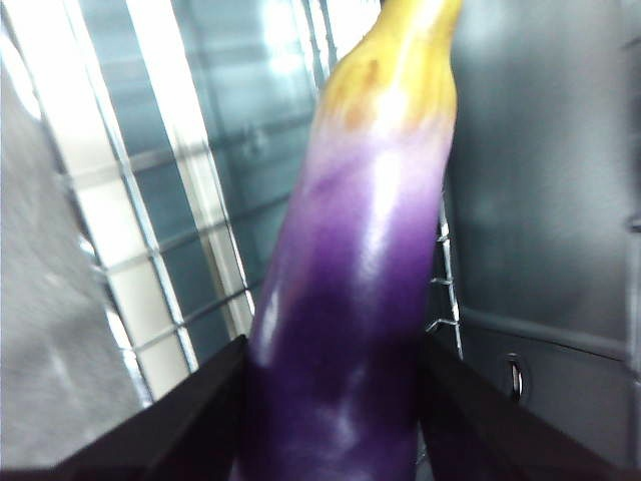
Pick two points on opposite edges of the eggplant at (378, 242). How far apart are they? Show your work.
Real size ≈ 3.5 cm
Opposite edges: (281, 232), (432, 249)
Apparent size = √((432 - 281)² + (249 - 232)²) = 152 px
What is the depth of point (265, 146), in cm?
24.2
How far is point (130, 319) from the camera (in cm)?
19.7
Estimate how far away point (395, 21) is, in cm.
10.1
